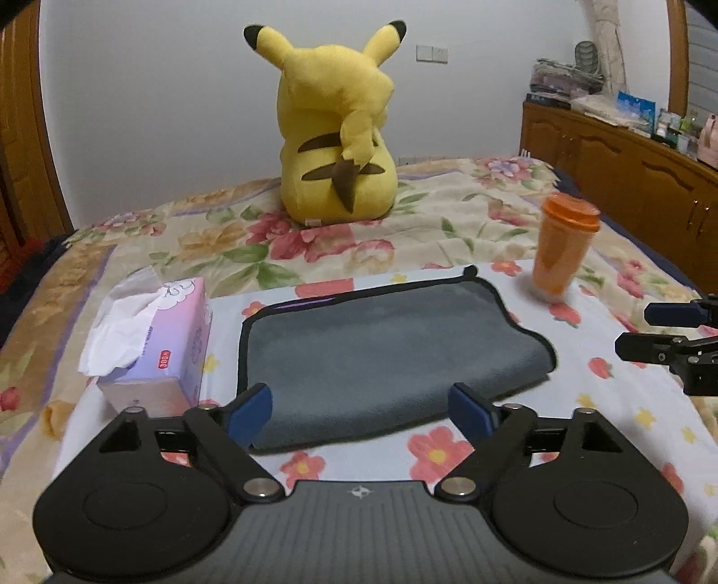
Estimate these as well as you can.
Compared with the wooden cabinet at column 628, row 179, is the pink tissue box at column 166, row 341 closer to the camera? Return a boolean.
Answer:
True
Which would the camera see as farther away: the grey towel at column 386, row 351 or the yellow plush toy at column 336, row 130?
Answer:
The yellow plush toy
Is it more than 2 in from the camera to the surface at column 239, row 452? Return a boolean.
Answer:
True
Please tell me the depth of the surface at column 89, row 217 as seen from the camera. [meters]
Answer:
Around 1.270 m
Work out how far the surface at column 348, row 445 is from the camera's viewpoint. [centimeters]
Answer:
Around 25.3 cm
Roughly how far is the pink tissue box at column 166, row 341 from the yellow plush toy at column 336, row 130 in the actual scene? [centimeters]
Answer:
Around 45.6 cm
